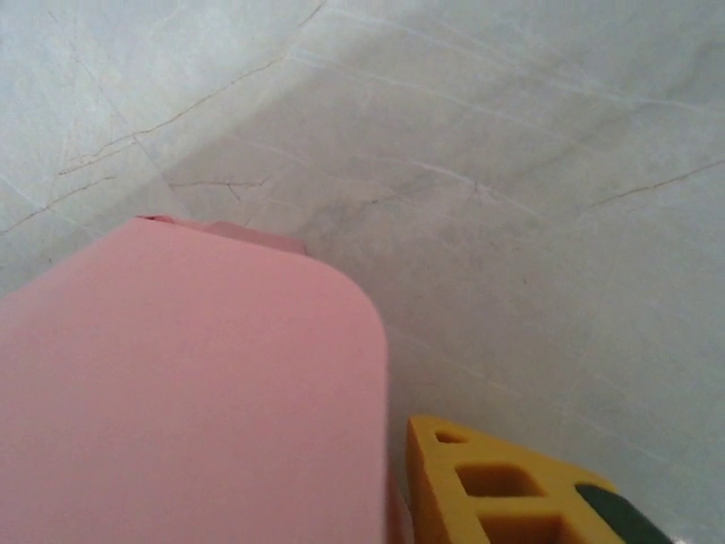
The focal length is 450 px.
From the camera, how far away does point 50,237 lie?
12.8 cm

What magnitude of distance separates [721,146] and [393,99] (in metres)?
0.059

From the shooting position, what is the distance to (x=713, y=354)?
77 millimetres

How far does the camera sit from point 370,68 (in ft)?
0.307

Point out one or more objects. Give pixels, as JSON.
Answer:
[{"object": "card", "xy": [193, 397]}]

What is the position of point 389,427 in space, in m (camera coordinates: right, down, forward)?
(0.007, 0.033, 0.096)

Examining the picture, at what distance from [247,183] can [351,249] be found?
0.031 m

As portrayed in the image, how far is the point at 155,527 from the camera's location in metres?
0.055

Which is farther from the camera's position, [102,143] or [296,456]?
[102,143]

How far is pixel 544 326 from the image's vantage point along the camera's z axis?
0.086 meters

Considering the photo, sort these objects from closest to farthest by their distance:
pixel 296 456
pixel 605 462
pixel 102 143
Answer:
pixel 296 456, pixel 605 462, pixel 102 143

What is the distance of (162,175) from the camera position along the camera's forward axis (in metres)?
0.113

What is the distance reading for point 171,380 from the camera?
66mm

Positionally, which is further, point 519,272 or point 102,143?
point 102,143

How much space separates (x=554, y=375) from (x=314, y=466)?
5.0 cm

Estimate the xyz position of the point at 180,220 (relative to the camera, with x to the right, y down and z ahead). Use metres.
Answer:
(-0.045, -0.013, 0.112)

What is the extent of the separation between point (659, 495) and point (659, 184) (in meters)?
0.057

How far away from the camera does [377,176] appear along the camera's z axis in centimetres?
9.5
